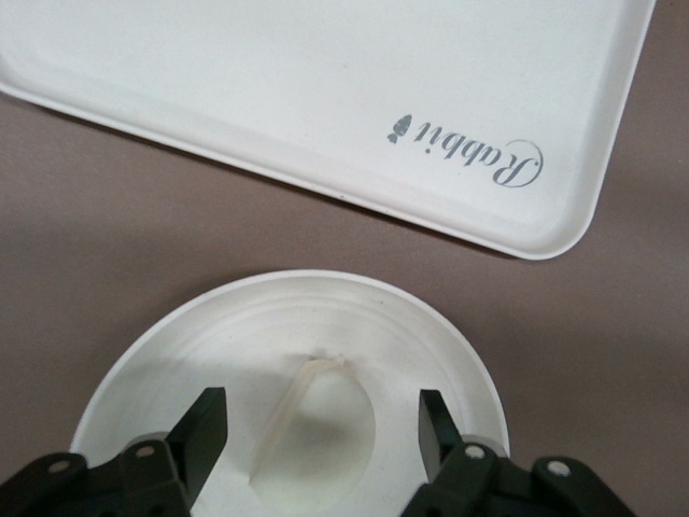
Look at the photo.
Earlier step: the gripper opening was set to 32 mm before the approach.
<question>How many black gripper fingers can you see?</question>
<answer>You can see two black gripper fingers.</answer>
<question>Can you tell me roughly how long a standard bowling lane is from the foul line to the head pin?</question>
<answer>About 18 metres (60 feet)</answer>
<question>am i right that the spot at (320,416) is further from camera than pixel (202,279)
Return a boolean.</question>
<answer>False</answer>
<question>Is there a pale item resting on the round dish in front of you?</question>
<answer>Yes, a pale item is resting on the round dish.</answer>
<question>How far apart are pixel (267,64) and the spot at (320,416) in real space, point to point? Write numbers in words.</question>
<answer>Sixteen centimetres.</answer>
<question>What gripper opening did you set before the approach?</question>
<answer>You set the gripper opening to 32 mm.</answer>
<question>Depth of pixel (43,336) from the viewer? Write numbers in words.</question>
<answer>Eighteen centimetres.</answer>
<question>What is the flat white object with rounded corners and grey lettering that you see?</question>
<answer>A tray</answer>
